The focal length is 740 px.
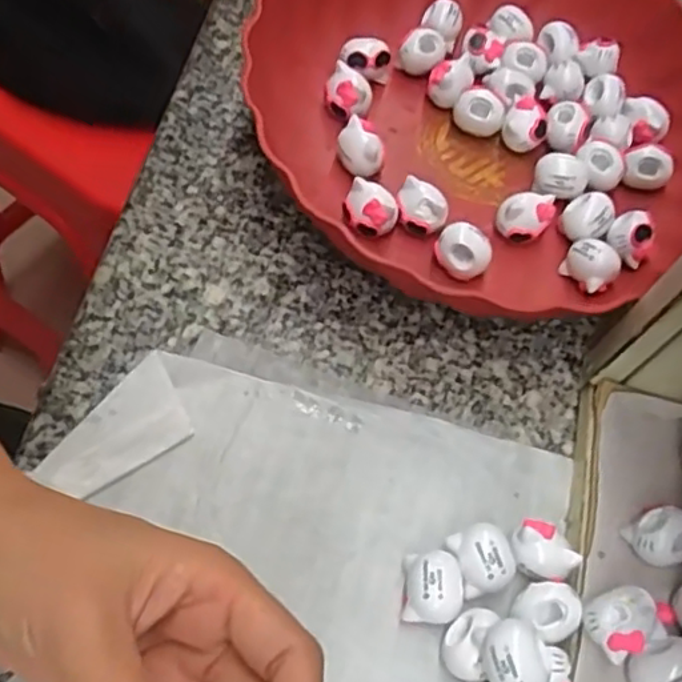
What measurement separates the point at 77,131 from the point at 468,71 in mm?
435

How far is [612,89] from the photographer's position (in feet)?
1.313

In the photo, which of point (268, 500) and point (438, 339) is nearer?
point (268, 500)

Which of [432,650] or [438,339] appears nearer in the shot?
[432,650]

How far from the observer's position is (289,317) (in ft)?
1.090

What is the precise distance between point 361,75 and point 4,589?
0.984ft

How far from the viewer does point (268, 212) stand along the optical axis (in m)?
0.358

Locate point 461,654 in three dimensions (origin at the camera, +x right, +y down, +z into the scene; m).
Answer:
(0.042, 0.110, 0.256)

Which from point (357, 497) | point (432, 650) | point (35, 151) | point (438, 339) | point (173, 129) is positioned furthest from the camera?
point (35, 151)

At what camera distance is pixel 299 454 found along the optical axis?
299 mm

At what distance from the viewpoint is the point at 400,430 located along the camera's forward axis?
0.996ft

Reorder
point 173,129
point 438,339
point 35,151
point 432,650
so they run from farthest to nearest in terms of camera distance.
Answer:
1. point 35,151
2. point 173,129
3. point 438,339
4. point 432,650

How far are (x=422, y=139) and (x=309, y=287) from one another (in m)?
0.113

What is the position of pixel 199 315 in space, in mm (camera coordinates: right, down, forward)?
(-62, -11, 326)

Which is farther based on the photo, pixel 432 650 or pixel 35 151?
pixel 35 151

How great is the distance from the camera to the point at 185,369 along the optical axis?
0.307m

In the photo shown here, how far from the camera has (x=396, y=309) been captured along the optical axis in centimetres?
34.2

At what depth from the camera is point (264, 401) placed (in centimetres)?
30.6

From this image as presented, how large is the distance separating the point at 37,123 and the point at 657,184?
556 mm

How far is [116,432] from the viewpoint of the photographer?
289 mm

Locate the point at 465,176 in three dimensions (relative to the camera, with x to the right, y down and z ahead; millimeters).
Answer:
(64, -84, 385)

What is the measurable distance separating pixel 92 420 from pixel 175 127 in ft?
0.537

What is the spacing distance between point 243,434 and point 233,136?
0.534 ft
